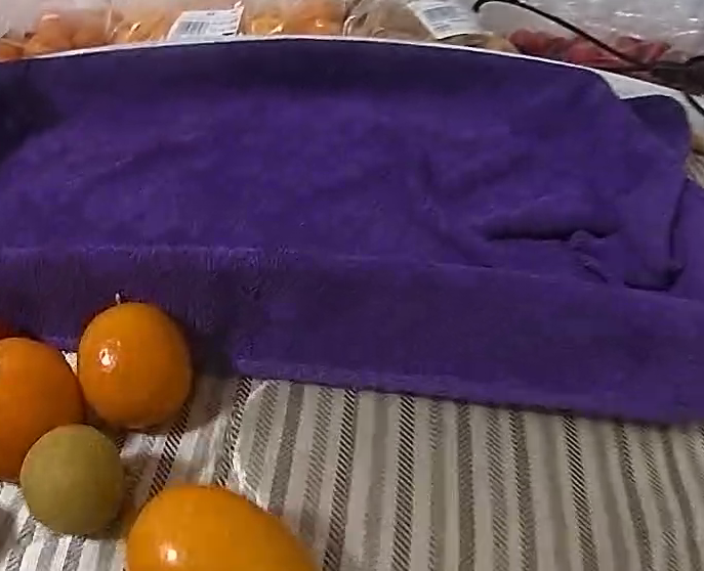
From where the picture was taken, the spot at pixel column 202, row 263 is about 164 mm away.
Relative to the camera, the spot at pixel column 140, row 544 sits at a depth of 114 mm.
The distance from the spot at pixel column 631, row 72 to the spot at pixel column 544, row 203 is 192 mm.
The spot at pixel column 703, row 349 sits 155 mm from the camera.
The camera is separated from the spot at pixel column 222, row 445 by 161 mm.
